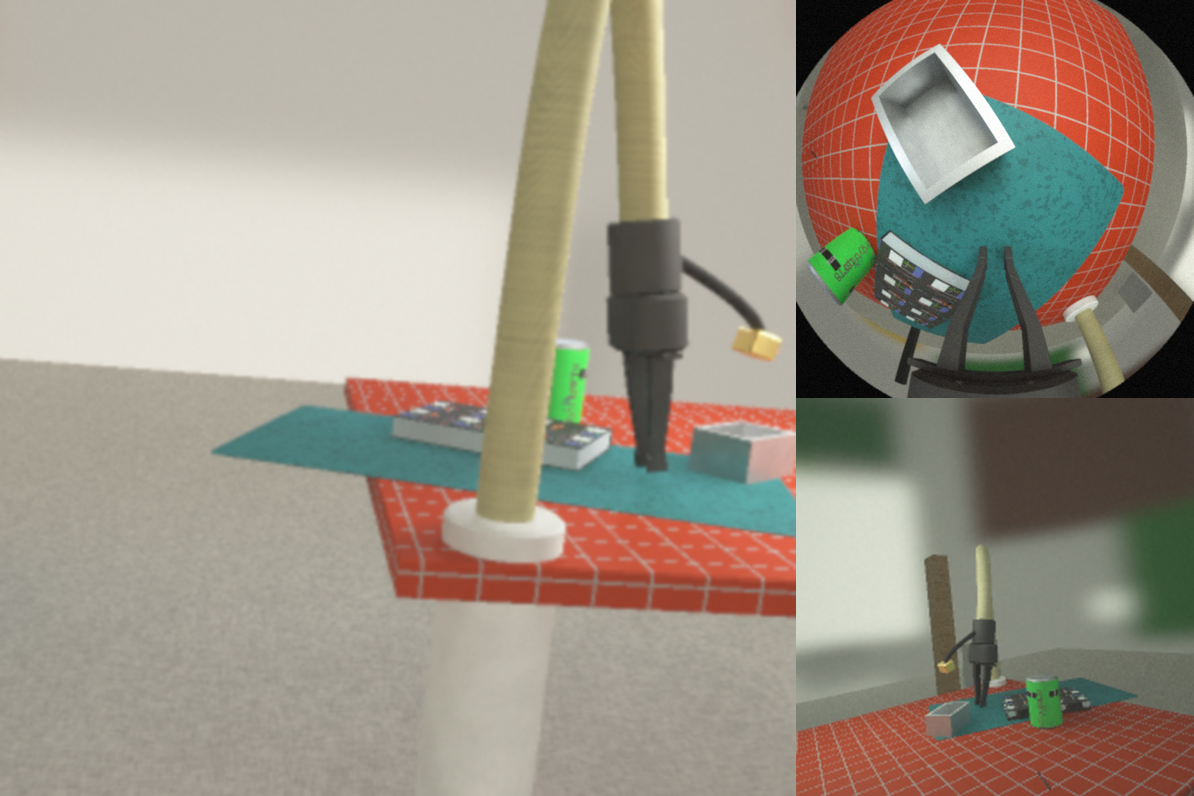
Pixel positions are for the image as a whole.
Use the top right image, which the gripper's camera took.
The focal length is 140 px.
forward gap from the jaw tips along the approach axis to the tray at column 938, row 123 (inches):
1.0
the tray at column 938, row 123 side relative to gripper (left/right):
left
